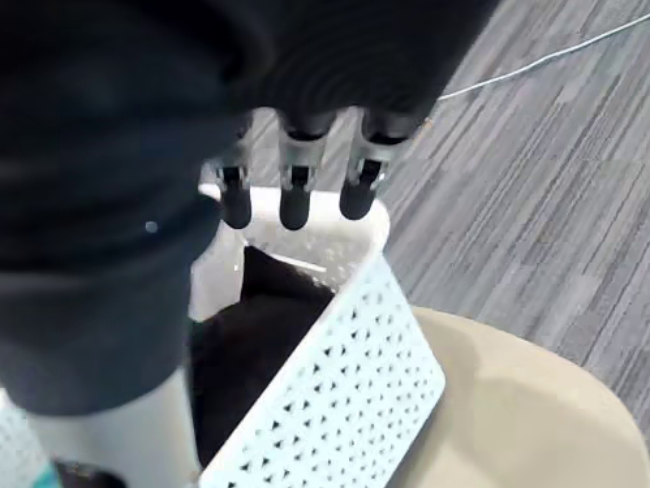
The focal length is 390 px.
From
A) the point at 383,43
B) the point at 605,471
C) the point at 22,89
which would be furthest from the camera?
the point at 605,471

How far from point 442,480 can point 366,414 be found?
0.06 metres

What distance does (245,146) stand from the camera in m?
0.13

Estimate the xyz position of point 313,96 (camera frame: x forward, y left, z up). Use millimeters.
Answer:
(66, 2, 24)

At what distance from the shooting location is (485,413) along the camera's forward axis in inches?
8.35

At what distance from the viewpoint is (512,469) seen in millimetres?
191

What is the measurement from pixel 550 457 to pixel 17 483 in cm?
35.1

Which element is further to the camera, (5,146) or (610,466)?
(610,466)

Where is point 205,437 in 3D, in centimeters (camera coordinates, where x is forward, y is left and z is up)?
(20.8, 6.7, -10.9)

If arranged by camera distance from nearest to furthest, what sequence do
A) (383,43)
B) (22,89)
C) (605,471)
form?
(22,89) < (383,43) < (605,471)

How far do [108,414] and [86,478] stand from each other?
0.02 metres

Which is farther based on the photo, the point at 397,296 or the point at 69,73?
the point at 397,296

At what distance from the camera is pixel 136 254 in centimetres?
4.8

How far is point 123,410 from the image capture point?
0.06m

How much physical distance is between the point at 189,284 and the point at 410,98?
1.89 inches

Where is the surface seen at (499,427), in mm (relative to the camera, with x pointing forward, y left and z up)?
(205, -90, -96)

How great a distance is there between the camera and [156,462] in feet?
0.21

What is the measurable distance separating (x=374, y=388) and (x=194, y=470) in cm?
12.3

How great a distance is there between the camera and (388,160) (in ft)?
0.41

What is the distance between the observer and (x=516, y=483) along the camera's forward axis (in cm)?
18.6

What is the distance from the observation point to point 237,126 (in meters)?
0.06
